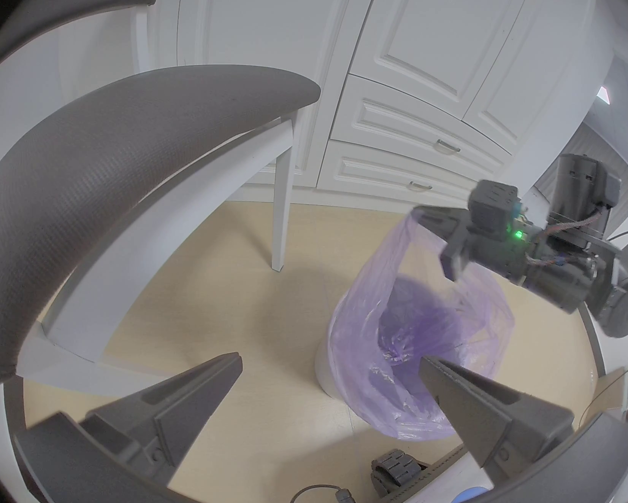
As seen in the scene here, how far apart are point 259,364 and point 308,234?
41.0 centimetres

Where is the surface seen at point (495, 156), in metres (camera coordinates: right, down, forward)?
(0.715, -0.393, 0.555)

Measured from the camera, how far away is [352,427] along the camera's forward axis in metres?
0.33

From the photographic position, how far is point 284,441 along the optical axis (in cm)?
29.5

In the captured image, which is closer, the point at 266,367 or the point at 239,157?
the point at 239,157

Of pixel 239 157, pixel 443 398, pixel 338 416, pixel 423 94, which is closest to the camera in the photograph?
pixel 443 398

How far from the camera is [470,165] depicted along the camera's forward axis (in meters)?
0.60

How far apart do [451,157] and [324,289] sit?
2.097ft

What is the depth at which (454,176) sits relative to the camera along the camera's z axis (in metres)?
0.65

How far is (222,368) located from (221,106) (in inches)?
5.69

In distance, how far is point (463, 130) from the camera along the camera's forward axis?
18.97 inches

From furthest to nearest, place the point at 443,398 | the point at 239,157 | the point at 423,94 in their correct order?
the point at 423,94 > the point at 239,157 > the point at 443,398

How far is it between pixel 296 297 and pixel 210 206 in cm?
38.3

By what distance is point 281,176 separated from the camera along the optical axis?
1.026 ft

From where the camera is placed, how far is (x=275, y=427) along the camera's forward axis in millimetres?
310

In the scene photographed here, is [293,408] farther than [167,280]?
No

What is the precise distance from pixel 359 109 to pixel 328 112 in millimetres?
83

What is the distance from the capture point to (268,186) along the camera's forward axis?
639mm

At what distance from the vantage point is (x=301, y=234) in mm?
636

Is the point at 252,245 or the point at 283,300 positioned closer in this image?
the point at 283,300

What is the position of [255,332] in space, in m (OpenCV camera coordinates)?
(-0.138, 0.186, 0.428)

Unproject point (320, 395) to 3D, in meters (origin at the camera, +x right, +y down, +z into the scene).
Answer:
(0.010, 0.312, 0.367)

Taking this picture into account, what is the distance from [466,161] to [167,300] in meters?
1.06
